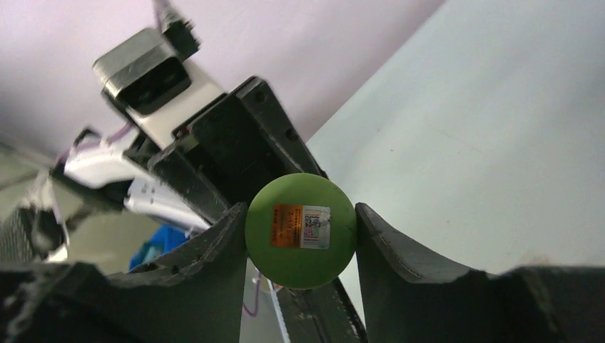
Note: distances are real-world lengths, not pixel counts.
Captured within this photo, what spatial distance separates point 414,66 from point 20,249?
93.6cm

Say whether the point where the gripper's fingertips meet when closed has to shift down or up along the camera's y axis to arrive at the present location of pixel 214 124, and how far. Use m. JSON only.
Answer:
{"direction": "up", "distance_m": 0.050}

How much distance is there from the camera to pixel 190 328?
0.066 metres

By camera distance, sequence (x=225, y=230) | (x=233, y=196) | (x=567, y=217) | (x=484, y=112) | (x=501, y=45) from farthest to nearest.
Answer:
(x=501, y=45) > (x=484, y=112) > (x=567, y=217) > (x=233, y=196) > (x=225, y=230)

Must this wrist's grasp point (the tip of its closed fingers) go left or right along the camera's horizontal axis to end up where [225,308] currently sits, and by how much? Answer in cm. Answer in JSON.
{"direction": "left", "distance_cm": 2.2}

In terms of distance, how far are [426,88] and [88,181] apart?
2.045 ft

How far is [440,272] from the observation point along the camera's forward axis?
0.213 ft

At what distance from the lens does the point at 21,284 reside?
33 mm

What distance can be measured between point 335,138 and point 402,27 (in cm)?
34.1

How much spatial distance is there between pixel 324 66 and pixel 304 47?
2.77 inches

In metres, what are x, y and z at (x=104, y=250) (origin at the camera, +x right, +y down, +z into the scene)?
(-0.819, 0.316, 1.241)

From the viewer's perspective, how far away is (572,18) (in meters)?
0.490

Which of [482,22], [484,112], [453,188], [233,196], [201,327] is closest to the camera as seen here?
[201,327]

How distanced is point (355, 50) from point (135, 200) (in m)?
0.607

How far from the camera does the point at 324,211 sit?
12.8cm

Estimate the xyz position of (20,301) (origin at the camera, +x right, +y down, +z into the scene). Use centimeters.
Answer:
(-3.0, 1.4, 3.2)

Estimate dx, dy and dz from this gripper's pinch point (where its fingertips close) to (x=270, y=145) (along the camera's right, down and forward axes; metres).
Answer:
(-0.024, -0.037, 0.070)

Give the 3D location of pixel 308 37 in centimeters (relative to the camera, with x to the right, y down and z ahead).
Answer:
(0.8, -32.0, 72.5)

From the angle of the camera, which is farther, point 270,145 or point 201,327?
point 270,145

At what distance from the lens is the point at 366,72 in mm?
815

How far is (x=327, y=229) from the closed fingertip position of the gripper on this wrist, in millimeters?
25

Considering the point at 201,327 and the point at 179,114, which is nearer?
the point at 201,327

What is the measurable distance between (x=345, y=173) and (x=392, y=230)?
55.4cm

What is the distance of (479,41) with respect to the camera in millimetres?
594

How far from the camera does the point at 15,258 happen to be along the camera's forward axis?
2.106ft

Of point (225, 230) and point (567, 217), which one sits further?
point (567, 217)

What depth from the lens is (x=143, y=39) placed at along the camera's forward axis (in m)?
0.166
